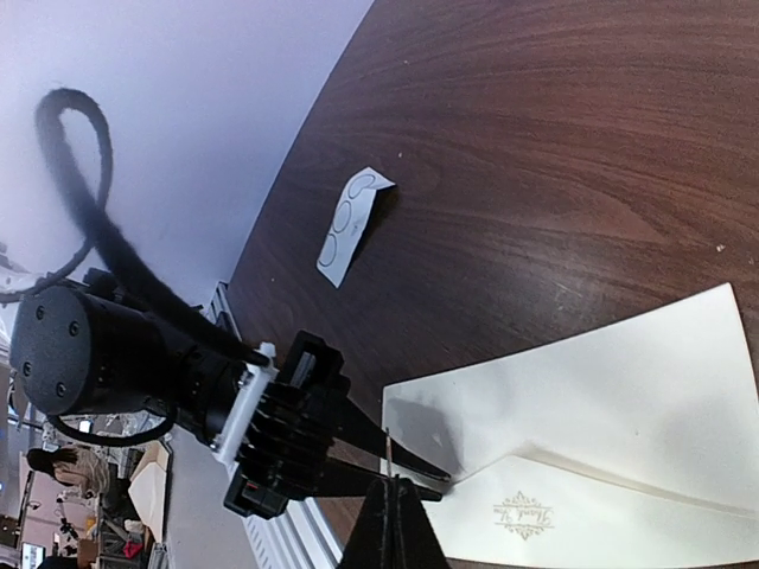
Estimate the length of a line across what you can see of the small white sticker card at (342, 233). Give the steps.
Actual size ≈ 11.0 cm
Endpoints: (322, 272), (376, 171)
Apparent size = √((376 − 322)² + (272 − 171)²) = 115 px
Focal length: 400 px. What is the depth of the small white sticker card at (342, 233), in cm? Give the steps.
Depth = focal length × actual size ÷ apparent size = 400 × 11.0 ÷ 115 = 38.3 cm
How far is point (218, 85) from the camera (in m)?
0.601
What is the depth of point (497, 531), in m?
0.169
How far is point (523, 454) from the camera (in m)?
0.177
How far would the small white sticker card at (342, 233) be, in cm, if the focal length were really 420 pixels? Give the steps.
Depth = focal length × actual size ÷ apparent size = 420 × 11.0 ÷ 115 = 40.2 cm
